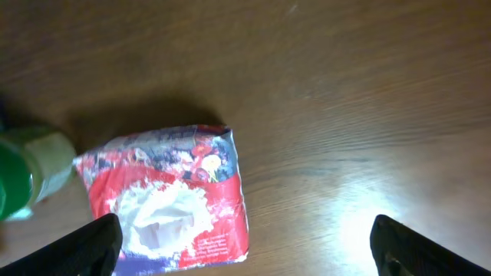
Tell me which way, left or right, the TCP should go for the green lid. left
Depth reading at the green lid? Give it in inches. 7.1
